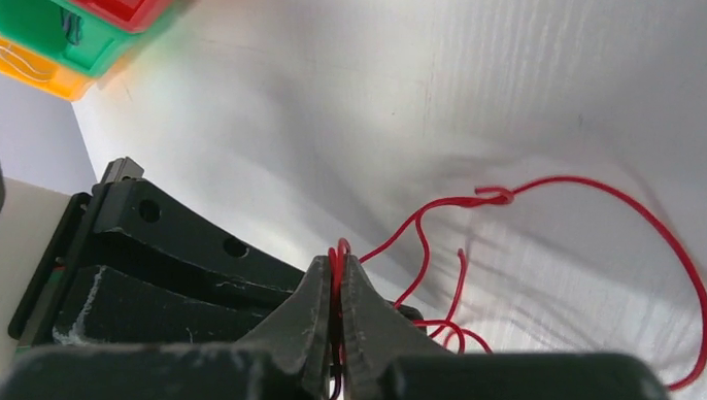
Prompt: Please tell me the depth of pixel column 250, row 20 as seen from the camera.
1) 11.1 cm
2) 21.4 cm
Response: 2

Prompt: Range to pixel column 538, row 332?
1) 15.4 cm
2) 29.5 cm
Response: 1

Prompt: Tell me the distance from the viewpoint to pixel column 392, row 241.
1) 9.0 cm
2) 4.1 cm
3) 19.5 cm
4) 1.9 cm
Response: 3

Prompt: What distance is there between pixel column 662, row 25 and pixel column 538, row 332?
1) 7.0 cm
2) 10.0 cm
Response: 2

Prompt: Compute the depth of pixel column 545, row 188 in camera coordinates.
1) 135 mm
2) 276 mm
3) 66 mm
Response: 1

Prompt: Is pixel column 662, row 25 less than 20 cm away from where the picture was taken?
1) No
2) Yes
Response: 2

